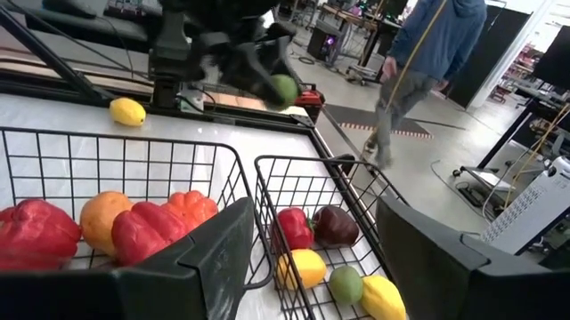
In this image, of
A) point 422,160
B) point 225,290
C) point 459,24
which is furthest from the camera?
point 422,160

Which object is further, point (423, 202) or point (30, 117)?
point (423, 202)

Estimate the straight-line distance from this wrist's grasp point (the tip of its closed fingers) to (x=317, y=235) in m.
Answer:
0.374

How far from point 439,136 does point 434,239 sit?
4.625 meters

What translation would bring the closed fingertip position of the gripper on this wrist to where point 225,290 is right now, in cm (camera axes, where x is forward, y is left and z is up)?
(-3.5, 2.7, -1.5)

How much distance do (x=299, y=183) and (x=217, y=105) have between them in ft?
1.079

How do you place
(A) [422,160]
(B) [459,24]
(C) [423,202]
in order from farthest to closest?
(A) [422,160], (C) [423,202], (B) [459,24]

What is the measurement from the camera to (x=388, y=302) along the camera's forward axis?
0.386m

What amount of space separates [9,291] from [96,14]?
1.152 metres

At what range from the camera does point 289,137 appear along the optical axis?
787 mm

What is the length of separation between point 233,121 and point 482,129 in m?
5.651

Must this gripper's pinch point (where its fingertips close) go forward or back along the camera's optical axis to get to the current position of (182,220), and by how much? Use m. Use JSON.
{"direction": "forward", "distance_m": 0.225}

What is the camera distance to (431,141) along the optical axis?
12.761 feet

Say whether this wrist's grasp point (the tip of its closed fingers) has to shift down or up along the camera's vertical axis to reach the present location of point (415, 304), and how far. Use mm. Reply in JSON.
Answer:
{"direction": "down", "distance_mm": 21}

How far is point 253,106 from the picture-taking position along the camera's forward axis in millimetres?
836

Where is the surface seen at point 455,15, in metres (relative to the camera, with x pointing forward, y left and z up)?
(1.909, -1.104, 0.975)

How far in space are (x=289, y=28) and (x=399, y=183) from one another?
2553mm

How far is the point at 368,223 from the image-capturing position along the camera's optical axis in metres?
0.560

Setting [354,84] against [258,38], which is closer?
[258,38]

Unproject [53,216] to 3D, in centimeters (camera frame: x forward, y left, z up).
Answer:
(31.2, 25.7, -6.0)

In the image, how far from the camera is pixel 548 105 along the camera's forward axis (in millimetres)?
2544

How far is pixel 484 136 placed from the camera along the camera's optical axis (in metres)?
4.833

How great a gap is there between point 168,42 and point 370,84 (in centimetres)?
526.8

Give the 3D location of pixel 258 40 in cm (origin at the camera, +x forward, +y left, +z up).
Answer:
(36.0, 3.9, 15.1)

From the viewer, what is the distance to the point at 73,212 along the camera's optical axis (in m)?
0.393

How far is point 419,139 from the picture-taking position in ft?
12.479

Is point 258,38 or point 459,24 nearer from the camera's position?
point 258,38
